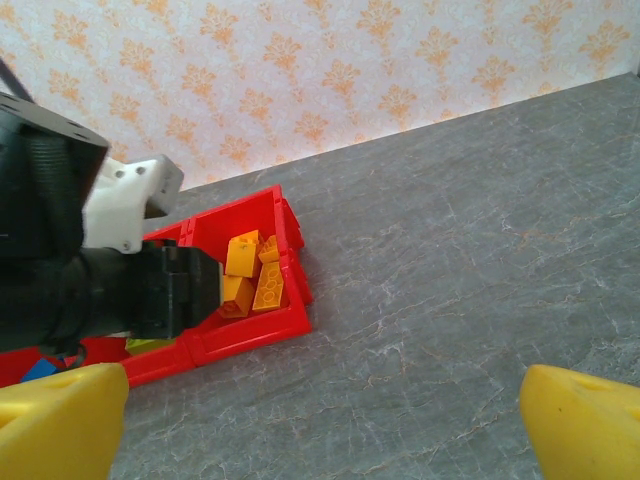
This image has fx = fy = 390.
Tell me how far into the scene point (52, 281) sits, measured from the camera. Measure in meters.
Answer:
0.203 m.
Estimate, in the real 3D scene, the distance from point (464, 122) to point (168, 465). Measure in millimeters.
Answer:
557 mm.
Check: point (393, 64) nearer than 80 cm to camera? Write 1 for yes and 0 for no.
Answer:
1
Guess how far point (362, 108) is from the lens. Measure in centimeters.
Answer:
61.7 cm.
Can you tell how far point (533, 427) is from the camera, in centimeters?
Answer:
8.9 cm.
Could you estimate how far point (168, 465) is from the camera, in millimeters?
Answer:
348 mm.
